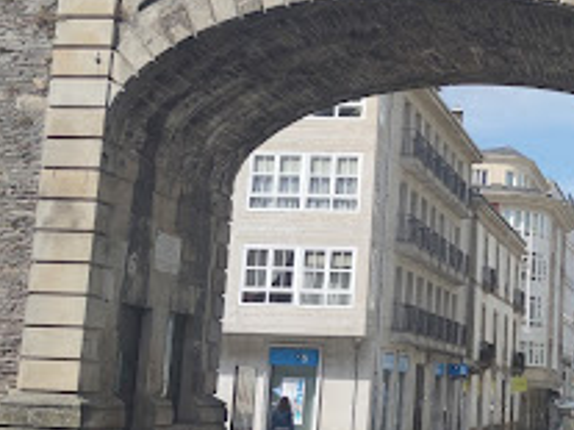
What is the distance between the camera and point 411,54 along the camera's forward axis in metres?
18.9

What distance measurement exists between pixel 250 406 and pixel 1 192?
21.5 m

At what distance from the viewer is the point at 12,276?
57.1ft

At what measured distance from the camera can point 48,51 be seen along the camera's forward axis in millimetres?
17726

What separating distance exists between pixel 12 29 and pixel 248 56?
10.2 ft

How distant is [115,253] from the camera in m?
17.6

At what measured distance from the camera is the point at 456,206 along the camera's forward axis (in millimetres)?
47453

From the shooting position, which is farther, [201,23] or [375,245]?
[375,245]

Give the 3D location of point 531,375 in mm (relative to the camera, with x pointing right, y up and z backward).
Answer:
(13047, -8663, -69408)

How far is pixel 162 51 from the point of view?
56.1 ft

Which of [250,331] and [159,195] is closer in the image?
[159,195]

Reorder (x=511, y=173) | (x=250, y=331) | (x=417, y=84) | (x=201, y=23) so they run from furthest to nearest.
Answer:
(x=511, y=173) → (x=250, y=331) → (x=417, y=84) → (x=201, y=23)

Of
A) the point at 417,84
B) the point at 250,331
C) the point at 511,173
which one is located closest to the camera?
the point at 417,84

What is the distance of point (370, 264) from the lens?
1436 inches

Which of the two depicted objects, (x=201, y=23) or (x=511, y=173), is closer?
(x=201, y=23)

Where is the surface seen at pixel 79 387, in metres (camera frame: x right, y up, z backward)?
(-2.53, -2.12, -16.70)

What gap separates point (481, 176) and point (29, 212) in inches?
2226

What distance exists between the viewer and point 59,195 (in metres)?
17.1

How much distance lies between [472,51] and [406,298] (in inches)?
891

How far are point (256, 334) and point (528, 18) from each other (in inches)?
839

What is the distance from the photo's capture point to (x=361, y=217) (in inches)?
1449

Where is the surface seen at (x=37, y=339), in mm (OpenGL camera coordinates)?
(-3054, -1543, -16861)

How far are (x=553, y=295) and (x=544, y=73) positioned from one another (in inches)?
2235
